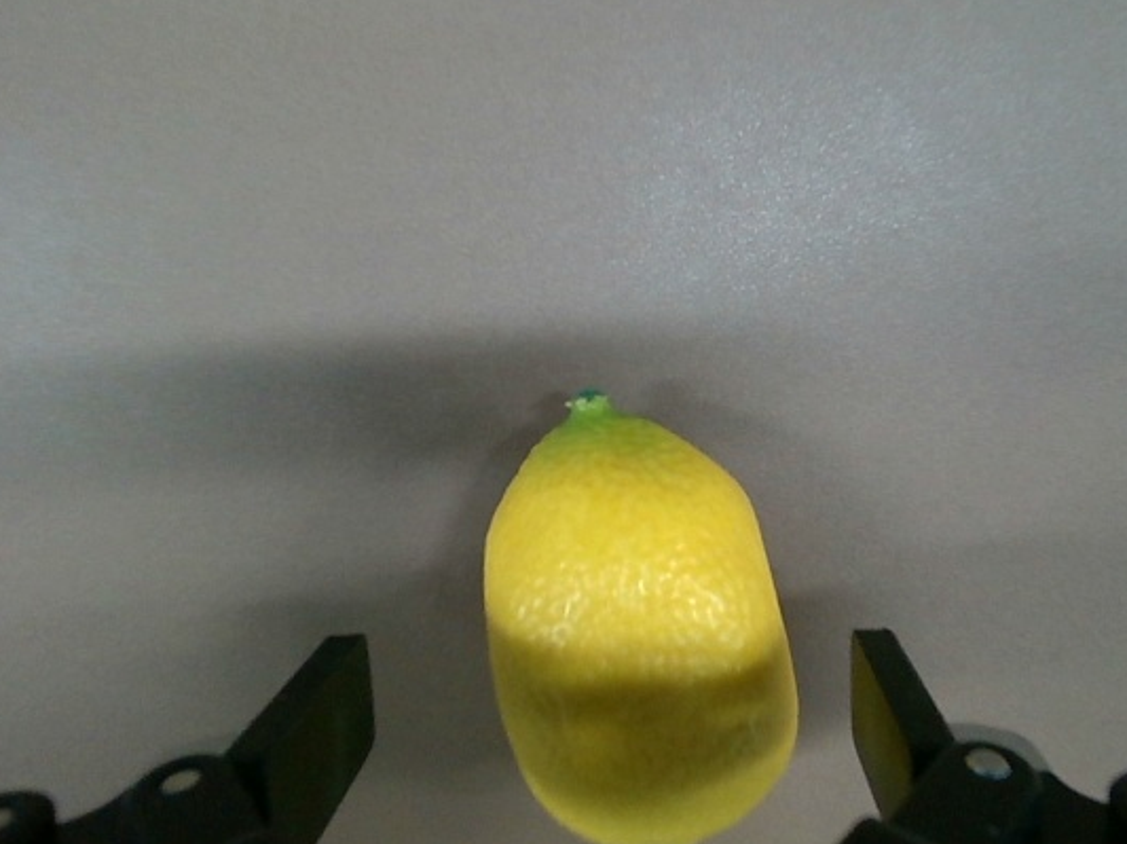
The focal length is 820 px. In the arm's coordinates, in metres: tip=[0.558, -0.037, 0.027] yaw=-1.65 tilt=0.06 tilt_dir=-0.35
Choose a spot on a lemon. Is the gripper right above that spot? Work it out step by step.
Lemon: at (637, 629)
Where the gripper would land: (612, 644)
Gap right in the image ≈ 0.006 m
Gap up in the image ≈ 0.015 m
Image right, in the arm's axes = (cos(yaw), sin(yaw)) = (cos(-1.65), sin(-1.65)) = (-0.079, -0.997)
Image up, in the arm's axes = (-sin(yaw), cos(yaw)) = (0.997, -0.079)
Move = gap right × image right + gap up × image up = 0.006 × (-0.079, -0.997) + 0.015 × (0.997, -0.079) = (0.014, -0.007) m
New position = tip + move = (0.558, -0.037) + (0.014, -0.007) = (0.572, -0.044) m
Distance to move = √(0.014² + (-0.007)²) = 0.016 m
Lined up (within 0.02 m)? 0.016 < 0.02, so yes
